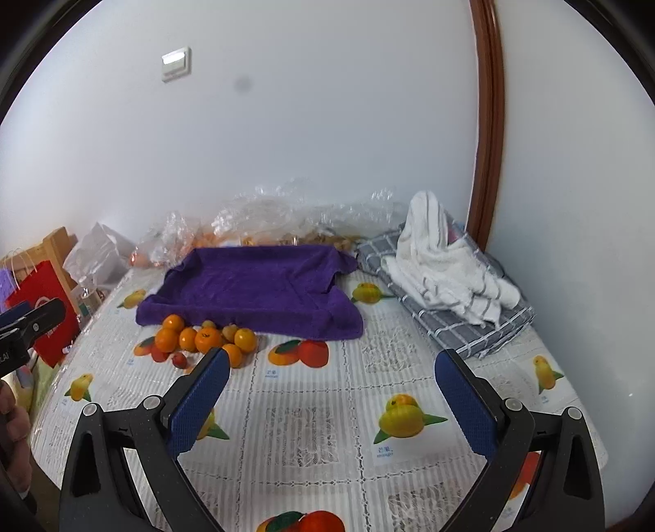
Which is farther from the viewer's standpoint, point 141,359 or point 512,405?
point 141,359

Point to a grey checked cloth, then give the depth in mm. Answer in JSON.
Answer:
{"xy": [470, 327], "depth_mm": 327}

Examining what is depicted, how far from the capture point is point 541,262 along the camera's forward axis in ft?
1.326

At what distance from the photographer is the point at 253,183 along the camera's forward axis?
1.875ft

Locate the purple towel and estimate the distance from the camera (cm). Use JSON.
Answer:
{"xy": [254, 286], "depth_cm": 45.6}

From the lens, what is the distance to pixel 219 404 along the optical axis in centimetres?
25.9

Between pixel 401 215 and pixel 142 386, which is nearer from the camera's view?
pixel 142 386

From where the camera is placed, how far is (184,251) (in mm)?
509

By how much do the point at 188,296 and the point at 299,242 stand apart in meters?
0.261

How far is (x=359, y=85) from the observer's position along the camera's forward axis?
454 mm

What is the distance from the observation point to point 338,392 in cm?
28.3

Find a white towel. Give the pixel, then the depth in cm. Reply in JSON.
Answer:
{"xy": [446, 266], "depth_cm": 36.8}

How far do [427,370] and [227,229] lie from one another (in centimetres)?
49.4

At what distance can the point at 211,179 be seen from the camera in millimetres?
557

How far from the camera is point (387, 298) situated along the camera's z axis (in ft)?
1.415

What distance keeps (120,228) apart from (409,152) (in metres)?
0.897

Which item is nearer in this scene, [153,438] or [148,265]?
[153,438]

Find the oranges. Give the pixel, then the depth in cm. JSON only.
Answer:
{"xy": [204, 337], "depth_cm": 31.0}

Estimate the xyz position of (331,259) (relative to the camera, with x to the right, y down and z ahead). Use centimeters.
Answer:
(-0.2, -3.7, 48.5)

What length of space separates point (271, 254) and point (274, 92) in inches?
15.13

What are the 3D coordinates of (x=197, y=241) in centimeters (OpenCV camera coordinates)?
(-32.1, -8.8, 53.3)
